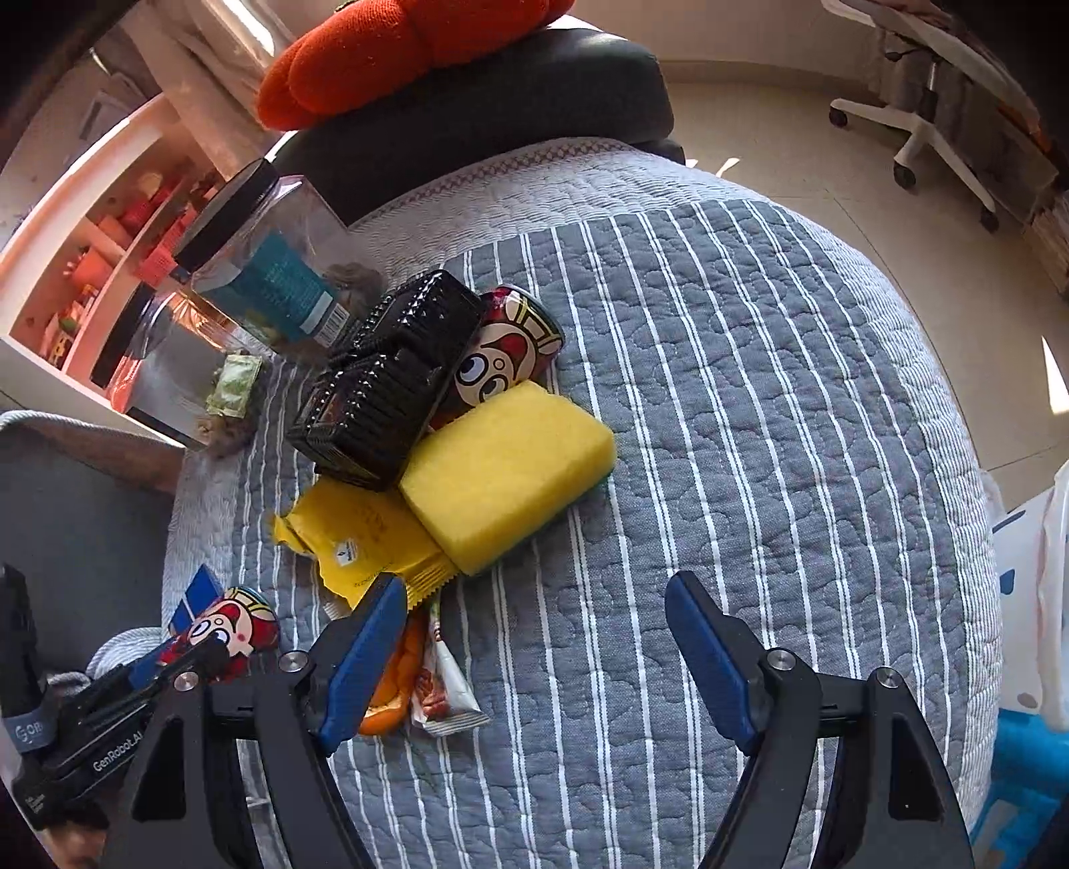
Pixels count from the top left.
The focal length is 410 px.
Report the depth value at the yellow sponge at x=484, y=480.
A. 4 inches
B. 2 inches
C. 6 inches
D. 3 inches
C.
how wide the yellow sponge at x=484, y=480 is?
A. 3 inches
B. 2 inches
A.
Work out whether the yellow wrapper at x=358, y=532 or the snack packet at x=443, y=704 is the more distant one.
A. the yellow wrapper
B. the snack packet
A.
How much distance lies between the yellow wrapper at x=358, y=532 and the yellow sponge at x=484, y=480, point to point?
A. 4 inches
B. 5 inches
A.
